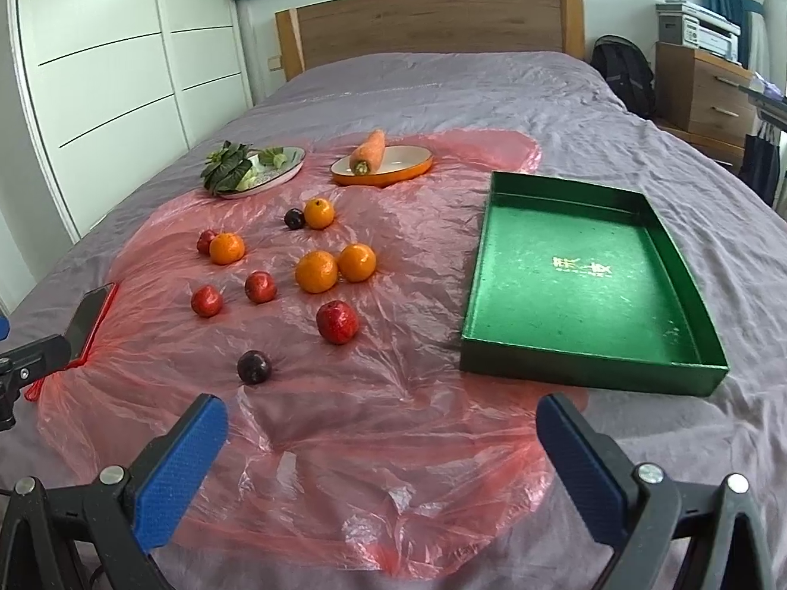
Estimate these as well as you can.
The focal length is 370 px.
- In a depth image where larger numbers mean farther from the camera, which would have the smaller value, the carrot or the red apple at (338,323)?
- The red apple
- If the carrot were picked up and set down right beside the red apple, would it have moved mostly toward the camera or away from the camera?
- Toward the camera
